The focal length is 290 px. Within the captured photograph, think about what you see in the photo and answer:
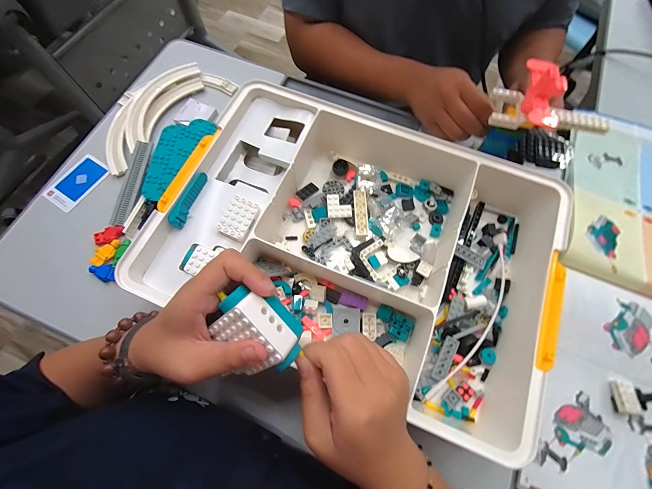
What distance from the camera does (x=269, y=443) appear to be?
0.868 feet

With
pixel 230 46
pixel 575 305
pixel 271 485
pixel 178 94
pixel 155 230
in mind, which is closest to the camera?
pixel 271 485

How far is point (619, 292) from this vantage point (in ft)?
1.193

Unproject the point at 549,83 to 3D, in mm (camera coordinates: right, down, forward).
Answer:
(237, -170, 310)

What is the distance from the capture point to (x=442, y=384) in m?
0.317

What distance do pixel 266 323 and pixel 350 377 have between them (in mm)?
65

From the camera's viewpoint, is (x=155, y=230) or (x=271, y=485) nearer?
(x=271, y=485)

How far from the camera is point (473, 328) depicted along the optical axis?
334mm

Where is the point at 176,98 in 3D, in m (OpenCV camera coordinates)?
(-0.240, -0.235, 0.471)

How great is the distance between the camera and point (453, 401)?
0.313 metres

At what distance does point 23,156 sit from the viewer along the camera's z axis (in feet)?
3.491

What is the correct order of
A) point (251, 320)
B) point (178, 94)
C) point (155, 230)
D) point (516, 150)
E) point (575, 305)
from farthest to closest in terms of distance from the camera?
point (178, 94), point (516, 150), point (575, 305), point (155, 230), point (251, 320)

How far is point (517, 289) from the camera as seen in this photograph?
346 millimetres

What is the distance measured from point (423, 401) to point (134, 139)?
0.521 metres

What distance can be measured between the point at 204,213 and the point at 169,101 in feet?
0.826

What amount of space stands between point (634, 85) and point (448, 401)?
66.0cm

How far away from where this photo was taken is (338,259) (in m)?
0.371

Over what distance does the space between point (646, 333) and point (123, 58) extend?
4.909 ft

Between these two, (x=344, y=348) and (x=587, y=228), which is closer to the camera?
(x=344, y=348)

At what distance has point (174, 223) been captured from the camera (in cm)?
32.4

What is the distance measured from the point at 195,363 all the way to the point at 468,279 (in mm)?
316

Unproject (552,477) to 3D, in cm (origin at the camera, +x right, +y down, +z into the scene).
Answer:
(23.8, 24.5, 30.7)

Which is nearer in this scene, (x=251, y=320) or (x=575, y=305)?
(x=251, y=320)
